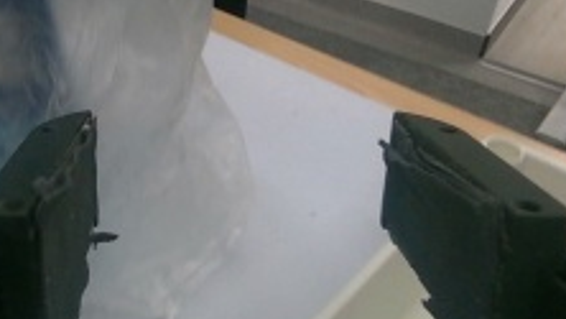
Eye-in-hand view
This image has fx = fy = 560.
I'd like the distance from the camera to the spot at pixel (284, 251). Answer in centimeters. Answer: It's 33.3cm away.
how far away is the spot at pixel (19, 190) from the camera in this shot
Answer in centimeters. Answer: The spot at pixel (19, 190) sits about 6.9cm away.
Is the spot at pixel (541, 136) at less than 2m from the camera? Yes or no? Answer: Yes
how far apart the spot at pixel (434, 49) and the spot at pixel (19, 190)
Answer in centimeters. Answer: My estimate is 181.4cm.
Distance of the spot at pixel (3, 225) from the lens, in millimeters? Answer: 64mm, roughly.
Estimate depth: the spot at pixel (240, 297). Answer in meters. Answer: 0.306m, roughly.
